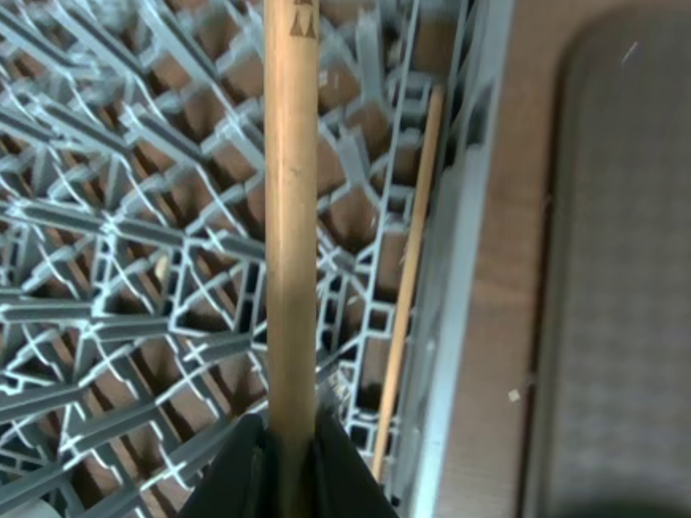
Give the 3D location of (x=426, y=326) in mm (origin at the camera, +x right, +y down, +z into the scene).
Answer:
(37, 32, 249)

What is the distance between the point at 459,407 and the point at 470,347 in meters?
0.04

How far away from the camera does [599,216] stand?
306 millimetres

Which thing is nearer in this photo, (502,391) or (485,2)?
(485,2)

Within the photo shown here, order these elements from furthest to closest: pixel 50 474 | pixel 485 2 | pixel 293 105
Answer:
pixel 50 474 → pixel 485 2 → pixel 293 105

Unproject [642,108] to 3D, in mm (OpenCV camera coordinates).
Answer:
(167, -85, 309)

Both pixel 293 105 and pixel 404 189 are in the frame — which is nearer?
pixel 293 105

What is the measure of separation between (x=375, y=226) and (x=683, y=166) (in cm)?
17.3

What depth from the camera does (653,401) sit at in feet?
0.97

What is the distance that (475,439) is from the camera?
301 millimetres

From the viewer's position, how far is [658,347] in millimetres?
297

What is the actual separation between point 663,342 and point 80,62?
1.279ft

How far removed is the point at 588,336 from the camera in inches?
11.84

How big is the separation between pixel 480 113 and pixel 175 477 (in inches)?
10.04

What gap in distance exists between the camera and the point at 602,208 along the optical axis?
1.005 ft

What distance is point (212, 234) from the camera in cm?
30.7

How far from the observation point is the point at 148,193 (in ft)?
1.02

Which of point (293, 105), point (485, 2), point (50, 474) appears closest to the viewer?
point (293, 105)

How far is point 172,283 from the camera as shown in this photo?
307mm

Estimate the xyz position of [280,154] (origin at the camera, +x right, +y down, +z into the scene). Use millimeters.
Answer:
(-10, -16, 77)

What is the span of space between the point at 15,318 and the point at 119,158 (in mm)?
122

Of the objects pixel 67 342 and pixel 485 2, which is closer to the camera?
pixel 485 2

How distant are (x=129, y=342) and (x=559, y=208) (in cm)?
26.6
